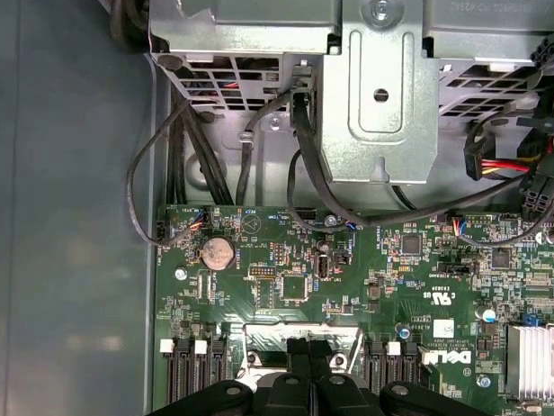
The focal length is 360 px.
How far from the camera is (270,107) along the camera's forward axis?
8.34 inches

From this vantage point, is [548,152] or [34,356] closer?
[34,356]

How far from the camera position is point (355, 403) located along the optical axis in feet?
0.309

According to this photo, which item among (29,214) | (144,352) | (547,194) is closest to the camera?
(29,214)

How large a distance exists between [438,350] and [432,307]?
0.092 ft

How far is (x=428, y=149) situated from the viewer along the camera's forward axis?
0.476ft

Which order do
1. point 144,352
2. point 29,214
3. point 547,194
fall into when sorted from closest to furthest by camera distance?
point 29,214
point 547,194
point 144,352

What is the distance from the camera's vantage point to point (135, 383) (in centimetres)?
20.4

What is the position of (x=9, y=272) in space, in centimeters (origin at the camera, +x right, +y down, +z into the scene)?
(-8.1, 1.9, 10.7)

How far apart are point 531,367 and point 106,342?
0.244 meters

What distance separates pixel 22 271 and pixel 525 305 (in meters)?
0.270

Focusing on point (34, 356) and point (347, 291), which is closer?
point (34, 356)

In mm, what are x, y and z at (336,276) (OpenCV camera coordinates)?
(38, 44, 226)

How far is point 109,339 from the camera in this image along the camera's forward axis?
172mm

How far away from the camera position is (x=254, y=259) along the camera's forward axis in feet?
0.742

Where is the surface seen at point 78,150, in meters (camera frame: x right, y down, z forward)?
(-0.080, -0.023, 0.143)

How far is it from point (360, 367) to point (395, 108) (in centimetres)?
15.9

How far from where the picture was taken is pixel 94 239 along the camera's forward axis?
0.514 ft

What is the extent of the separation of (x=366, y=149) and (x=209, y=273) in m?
0.131

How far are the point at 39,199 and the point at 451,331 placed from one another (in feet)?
0.769

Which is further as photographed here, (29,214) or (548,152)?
(548,152)

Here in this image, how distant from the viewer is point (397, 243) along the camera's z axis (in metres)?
0.226

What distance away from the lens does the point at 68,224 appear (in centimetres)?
13.8
